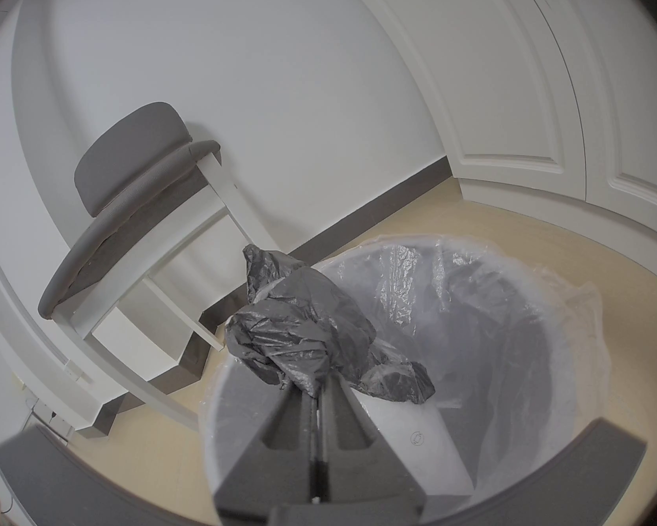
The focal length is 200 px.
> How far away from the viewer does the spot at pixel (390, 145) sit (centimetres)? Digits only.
69.7
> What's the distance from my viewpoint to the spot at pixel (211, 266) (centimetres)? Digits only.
70.6
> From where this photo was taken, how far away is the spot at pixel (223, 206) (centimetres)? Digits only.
24.8
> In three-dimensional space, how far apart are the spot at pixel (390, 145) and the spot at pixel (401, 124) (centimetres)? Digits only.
10.0
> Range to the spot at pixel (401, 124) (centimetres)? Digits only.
67.2
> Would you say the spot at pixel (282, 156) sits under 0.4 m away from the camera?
No.
